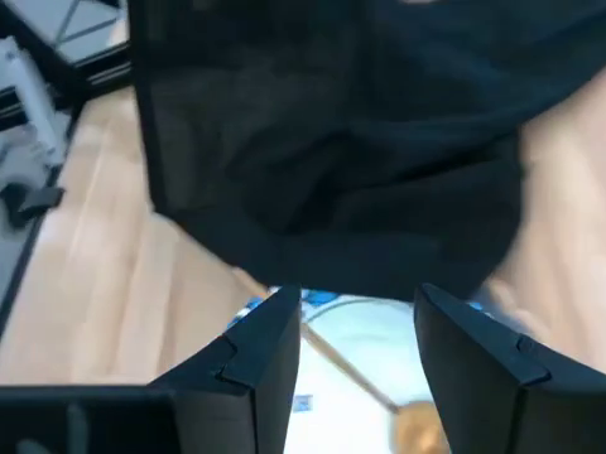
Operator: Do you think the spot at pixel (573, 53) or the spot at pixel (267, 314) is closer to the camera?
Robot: The spot at pixel (267, 314)
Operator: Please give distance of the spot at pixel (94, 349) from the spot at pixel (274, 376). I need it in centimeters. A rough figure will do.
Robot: About 35 cm
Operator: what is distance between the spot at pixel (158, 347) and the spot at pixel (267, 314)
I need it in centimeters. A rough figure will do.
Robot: About 29 cm
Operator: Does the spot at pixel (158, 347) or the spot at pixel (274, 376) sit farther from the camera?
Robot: The spot at pixel (158, 347)
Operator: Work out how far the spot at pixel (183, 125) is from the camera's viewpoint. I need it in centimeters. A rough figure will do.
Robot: About 31 cm
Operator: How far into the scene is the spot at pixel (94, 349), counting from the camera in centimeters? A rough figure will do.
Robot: About 37 cm
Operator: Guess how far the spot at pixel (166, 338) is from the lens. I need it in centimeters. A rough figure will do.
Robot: About 34 cm
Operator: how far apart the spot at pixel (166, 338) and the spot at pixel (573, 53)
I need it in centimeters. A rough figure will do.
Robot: About 39 cm
